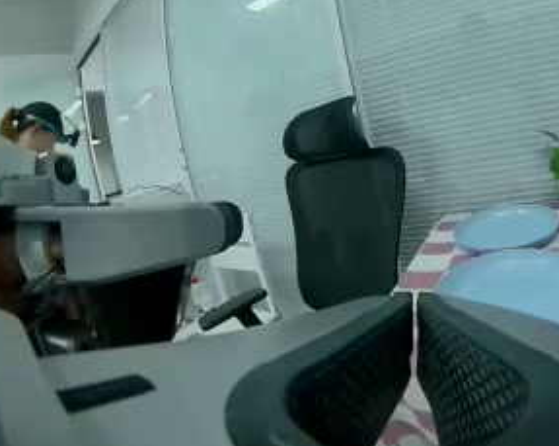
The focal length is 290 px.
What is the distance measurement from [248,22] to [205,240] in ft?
4.173

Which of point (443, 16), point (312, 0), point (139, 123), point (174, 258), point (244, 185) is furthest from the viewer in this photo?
point (139, 123)

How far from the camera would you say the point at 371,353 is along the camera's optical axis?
8.5 centimetres

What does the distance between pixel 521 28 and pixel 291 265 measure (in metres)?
1.298

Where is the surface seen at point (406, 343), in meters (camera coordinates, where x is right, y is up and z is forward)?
(0.042, -0.046, 0.100)

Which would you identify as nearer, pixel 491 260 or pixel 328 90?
pixel 491 260

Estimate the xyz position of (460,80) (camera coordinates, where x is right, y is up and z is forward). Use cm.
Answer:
(49.9, 40.5, 65.9)

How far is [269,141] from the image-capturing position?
122.6cm

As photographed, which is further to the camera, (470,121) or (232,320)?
(232,320)

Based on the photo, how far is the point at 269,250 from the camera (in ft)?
4.805

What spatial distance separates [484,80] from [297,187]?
28.88 inches

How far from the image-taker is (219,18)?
1.216m

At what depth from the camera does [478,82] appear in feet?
2.053

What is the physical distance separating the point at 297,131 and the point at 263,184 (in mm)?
404

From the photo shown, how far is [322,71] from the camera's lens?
37.33 inches

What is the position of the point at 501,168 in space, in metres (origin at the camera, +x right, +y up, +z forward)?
(0.631, 0.136, 0.672)

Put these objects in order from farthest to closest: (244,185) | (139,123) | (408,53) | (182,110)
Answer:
(139,123) > (182,110) > (244,185) > (408,53)

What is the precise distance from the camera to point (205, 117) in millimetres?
1467

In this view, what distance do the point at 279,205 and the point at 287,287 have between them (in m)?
0.418

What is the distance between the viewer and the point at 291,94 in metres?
1.074

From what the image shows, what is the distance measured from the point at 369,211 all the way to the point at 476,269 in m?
0.401

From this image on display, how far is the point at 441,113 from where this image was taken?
73.8 cm

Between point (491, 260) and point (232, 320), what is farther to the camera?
point (232, 320)
